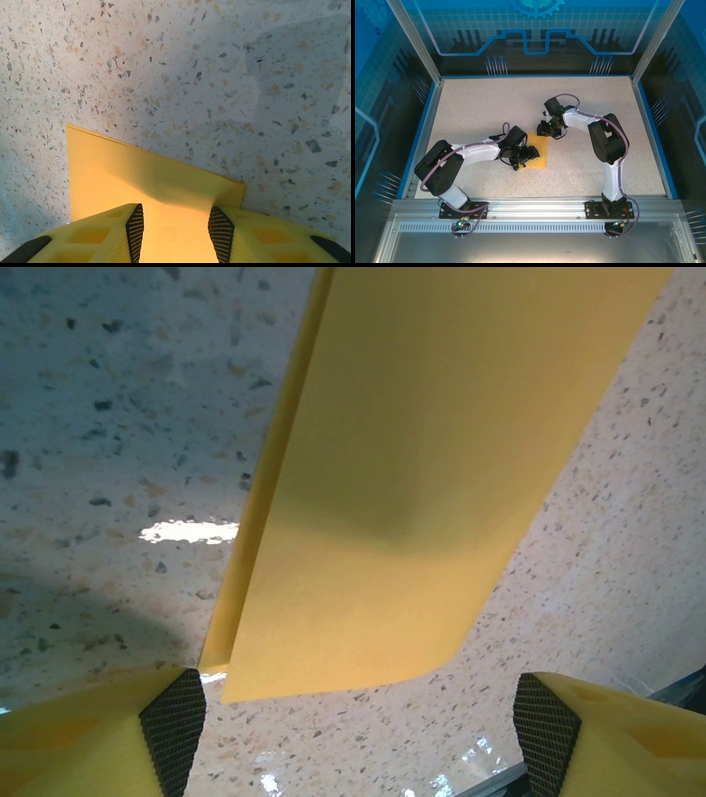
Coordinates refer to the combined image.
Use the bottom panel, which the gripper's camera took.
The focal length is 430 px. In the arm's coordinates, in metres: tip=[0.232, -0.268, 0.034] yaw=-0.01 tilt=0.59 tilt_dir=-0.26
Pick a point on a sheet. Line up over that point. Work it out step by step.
Sheet: pixel (420, 488)
Going straight down, the gripper lands at: (308, 620)
Gap right in the picture ≈ 0.032 m
Gap up in the picture ≈ 0.029 m
Picture right, in the arm's axes = (cos(yaw), sin(yaw)) = (cos(-0.01), sin(-0.01)) = (1.000, -0.010)
Picture up, in the arm's axes = (-sin(yaw), cos(yaw)) = (0.010, 1.000)
Move = gap right · picture right + gap up · picture up = 0.032 · (1.000, -0.010) + 0.029 · (0.010, 1.000) = (0.032, 0.029) m
Target = tip + move = (0.232, -0.268) + (0.032, 0.029) = (0.264, -0.239) m
Distance to move = √(0.032² + 0.029²) = 0.043 m
Already lined up (within 0.02 m)? 0.043 ≥ 0.02, so no
